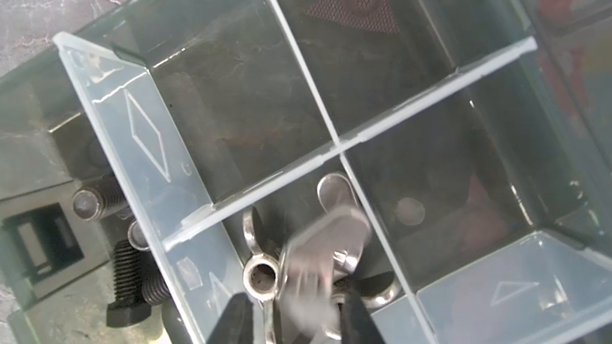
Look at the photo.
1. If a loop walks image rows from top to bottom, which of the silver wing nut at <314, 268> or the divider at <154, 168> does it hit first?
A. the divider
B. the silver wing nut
A
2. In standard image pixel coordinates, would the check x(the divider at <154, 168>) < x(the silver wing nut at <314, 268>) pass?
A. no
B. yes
B
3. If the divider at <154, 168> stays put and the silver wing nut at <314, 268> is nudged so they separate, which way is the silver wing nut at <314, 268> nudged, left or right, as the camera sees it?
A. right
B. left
A
